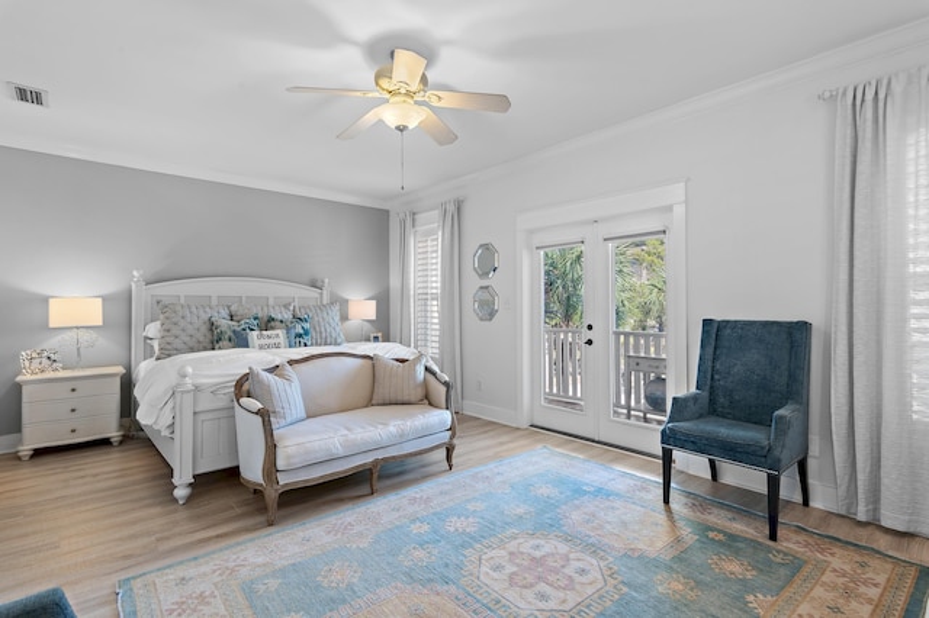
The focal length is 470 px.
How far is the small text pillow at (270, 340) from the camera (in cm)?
434.4
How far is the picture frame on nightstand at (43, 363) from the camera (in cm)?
411.7
